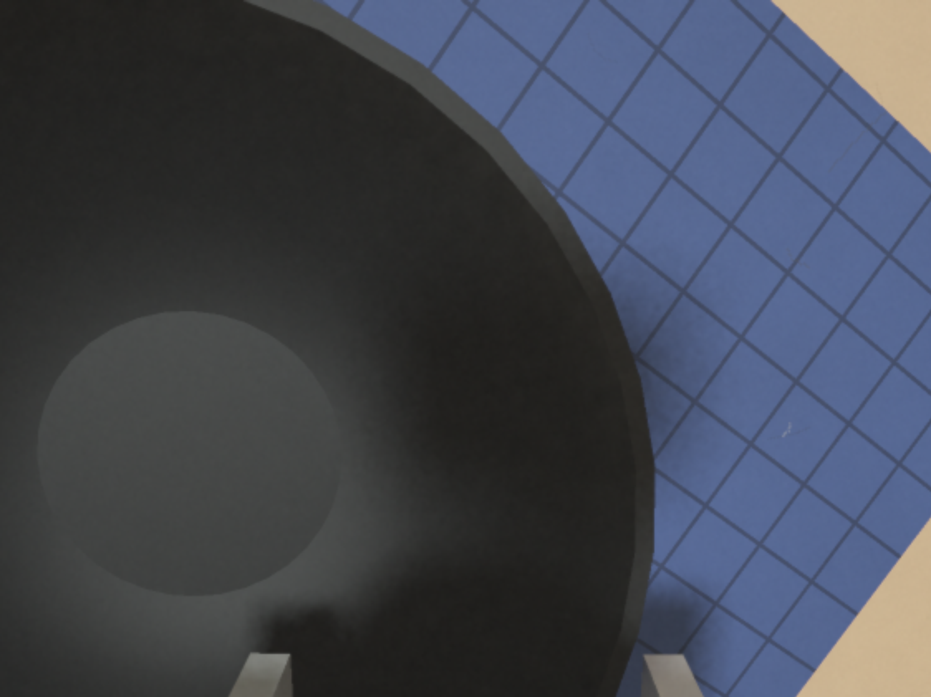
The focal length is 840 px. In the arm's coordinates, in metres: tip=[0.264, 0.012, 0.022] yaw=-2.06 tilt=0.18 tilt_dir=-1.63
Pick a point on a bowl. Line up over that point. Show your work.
Bowl: at (221, 404)
Spot straight below the gripper: (452, 649)
Error right in the image ≈ -0.045 m
Error up in the image ≈ 0.045 m
Image right, in the arm's axes = (cos(yaw), sin(yaw)) = (cos(-2.06), sin(-2.06)) = (-0.470, -0.883)
Image up, in the arm's axes = (-sin(yaw), cos(yaw)) = (0.883, -0.470)
Move = error right * image right + error up * image up = -0.045 * (-0.470, -0.883) + 0.045 * (0.883, -0.470) = (0.061, 0.019) m
Target = tip + move = (0.264, 0.012) + (0.061, 0.019) = (0.325, 0.031) m
Distance to move = sqrt(0.061^2 + 0.019^2) = 0.064 m
Already lined up (within 0.02 m)? 0.064 >= 0.02, so no
